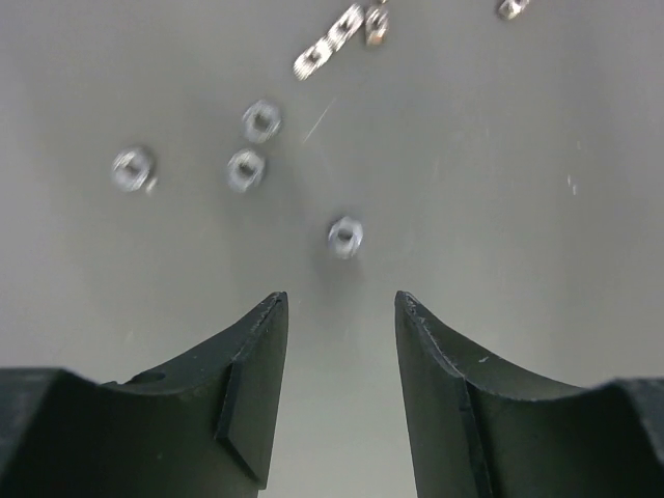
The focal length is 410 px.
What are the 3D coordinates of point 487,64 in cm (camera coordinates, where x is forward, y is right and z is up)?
(16.4, 6.1, 7.6)

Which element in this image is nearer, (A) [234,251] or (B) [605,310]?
(A) [234,251]

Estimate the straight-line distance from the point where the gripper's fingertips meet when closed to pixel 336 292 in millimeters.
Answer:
33

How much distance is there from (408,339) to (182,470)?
7.3 cm

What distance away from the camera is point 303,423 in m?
0.196

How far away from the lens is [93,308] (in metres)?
0.175

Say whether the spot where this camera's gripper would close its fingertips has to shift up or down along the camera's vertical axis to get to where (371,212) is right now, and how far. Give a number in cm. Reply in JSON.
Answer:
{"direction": "up", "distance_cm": 3.5}

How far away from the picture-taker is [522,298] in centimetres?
19.0

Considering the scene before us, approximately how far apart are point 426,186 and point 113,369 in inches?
6.39

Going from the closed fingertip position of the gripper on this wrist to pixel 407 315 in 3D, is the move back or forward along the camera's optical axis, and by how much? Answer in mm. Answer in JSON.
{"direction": "back", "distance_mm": 29}

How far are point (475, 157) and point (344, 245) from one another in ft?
0.222

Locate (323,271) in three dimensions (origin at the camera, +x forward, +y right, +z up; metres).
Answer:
(0.179, -0.006, -0.010)

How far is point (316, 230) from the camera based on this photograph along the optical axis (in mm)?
175

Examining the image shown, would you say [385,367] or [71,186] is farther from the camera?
[385,367]

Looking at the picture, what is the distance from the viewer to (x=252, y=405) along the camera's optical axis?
95mm

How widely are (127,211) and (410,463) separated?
0.181 metres

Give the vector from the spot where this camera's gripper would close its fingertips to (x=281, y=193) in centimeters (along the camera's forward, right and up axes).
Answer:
(2.1, -2.4, 4.3)

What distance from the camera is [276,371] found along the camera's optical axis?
0.409ft

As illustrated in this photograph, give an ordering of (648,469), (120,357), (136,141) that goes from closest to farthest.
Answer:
1. (648,469)
2. (136,141)
3. (120,357)

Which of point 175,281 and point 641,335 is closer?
point 175,281

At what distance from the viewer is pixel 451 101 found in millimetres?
167

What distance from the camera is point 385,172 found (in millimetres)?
172

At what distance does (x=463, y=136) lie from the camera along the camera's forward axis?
170mm

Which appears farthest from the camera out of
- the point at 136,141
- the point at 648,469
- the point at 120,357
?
the point at 120,357

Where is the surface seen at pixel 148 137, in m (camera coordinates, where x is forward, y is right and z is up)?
(0.161, -0.075, 0.045)

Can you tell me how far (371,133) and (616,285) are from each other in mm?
139

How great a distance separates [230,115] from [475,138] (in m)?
0.102
